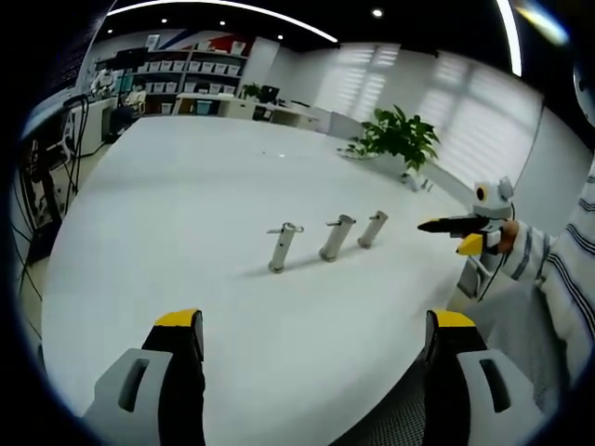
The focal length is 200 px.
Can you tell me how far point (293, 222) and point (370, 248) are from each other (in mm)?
138

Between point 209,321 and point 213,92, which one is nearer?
point 209,321

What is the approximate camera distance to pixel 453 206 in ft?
3.511

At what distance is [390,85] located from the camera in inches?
90.60

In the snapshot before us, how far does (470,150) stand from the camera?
5.403ft

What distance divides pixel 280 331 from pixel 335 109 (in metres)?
3.880

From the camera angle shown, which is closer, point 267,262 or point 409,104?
point 267,262

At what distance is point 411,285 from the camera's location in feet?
0.923

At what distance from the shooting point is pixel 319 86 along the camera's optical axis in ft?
11.264

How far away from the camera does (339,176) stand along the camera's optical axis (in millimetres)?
595

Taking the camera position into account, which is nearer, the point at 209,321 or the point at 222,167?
the point at 209,321

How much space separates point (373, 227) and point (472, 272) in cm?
130.9

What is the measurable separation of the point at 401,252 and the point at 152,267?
0.397 metres

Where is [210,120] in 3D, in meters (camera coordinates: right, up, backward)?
(-0.479, 0.513, -0.752)

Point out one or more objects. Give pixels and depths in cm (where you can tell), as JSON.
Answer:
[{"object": "striped sleeve", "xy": [558, 269]}, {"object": "white counter", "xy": [186, 214], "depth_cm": 23.9}]

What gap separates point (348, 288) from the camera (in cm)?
23.8

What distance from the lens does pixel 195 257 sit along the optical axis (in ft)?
0.634

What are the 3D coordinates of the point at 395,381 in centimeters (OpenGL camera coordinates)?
(8.9, -16.2, -14.6)
